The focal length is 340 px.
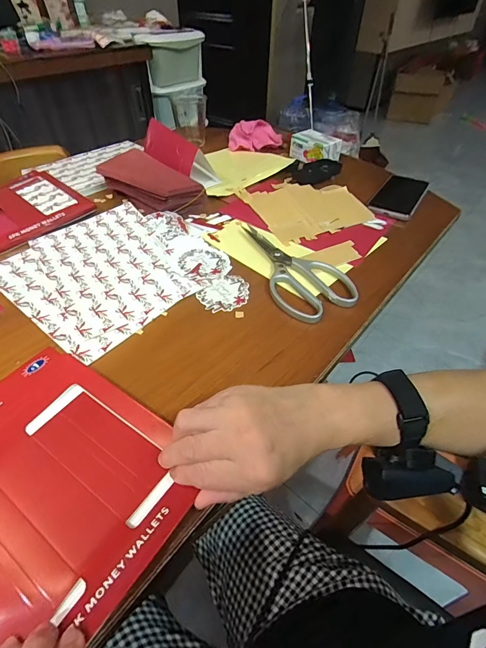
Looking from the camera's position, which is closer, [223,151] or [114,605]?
[114,605]

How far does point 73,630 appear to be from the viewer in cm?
20.6

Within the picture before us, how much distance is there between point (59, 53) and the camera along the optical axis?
1095 millimetres

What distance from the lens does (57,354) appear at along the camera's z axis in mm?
371

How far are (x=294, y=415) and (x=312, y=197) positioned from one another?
44.8 cm

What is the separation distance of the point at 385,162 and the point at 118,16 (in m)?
1.641

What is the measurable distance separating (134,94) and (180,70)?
0.823 ft

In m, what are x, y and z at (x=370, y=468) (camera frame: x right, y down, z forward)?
(0.113, 0.129, 0.309)

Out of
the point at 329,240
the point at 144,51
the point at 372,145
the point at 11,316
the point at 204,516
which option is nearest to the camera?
the point at 204,516

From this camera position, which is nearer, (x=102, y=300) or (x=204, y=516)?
(x=204, y=516)

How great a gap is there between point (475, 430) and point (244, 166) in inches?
26.15

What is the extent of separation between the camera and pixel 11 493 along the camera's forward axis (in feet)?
0.918

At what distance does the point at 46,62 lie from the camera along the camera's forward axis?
1.027 m

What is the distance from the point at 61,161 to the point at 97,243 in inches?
13.21

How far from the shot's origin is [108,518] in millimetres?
266

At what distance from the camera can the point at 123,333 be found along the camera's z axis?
0.395 m

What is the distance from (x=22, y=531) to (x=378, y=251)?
0.528 meters

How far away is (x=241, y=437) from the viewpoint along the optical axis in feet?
0.816

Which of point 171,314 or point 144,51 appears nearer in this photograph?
point 171,314

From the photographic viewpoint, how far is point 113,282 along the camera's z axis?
17.93 inches

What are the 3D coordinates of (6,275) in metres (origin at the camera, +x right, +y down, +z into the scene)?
(-0.325, -0.067, 0.460)

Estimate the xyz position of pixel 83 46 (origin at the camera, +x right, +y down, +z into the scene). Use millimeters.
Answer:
(-530, -925, 1101)

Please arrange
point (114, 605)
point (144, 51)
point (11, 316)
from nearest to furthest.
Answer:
1. point (114, 605)
2. point (11, 316)
3. point (144, 51)
